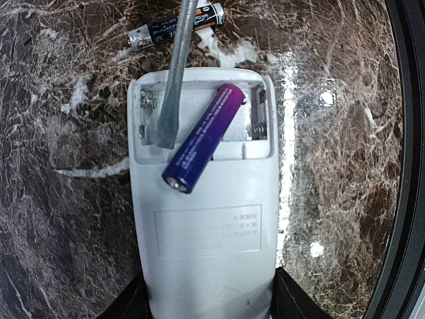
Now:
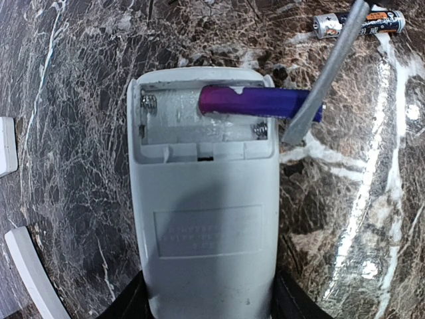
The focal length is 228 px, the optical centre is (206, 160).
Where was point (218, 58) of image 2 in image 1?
[58, 89]
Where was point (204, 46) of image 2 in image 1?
[48, 81]
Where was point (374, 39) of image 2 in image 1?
[194, 37]
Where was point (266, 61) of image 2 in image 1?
[93, 84]
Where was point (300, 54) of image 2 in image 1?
[121, 70]
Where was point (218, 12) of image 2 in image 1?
[59, 46]
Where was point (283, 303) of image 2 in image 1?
on the gripper
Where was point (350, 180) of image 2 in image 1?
hidden
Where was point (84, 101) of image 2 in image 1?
out of view
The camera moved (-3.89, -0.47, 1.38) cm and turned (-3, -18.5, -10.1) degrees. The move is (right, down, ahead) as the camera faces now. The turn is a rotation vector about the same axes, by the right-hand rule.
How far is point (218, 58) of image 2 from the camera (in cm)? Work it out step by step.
Same point in image 1: (58, 89)
Lens distortion: too large to triangulate
Estimated depth ≈ 9.5 cm
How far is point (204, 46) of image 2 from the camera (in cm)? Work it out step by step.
Same point in image 1: (48, 81)
Lens distortion: too large to triangulate
Estimated depth ≈ 9.7 cm
